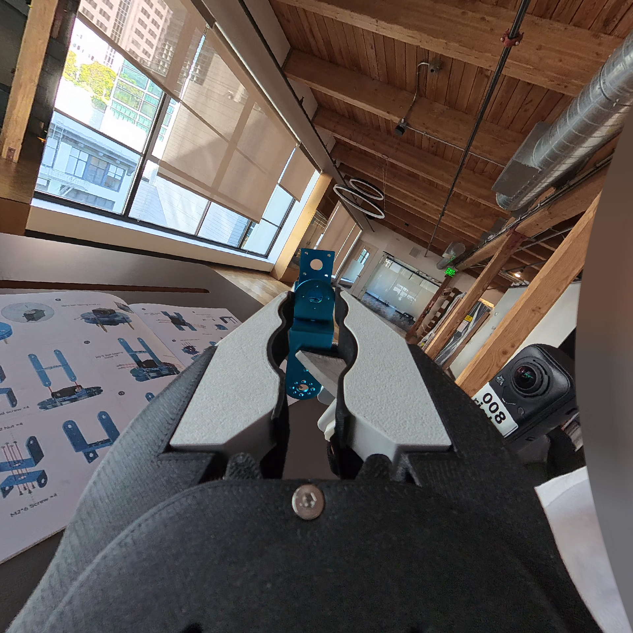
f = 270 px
depth of pixel (74, 5)
[metres] Just the number.

1.8

does the small blue metal bracket at pixel (312, 308) sit further than 0.26m away from the lens
Return a boolean.

False

Is the open instruction booklet at pixel (68, 376) nearer to the camera than the dark table at pixel (222, 287), or the other way round?

open instruction booklet

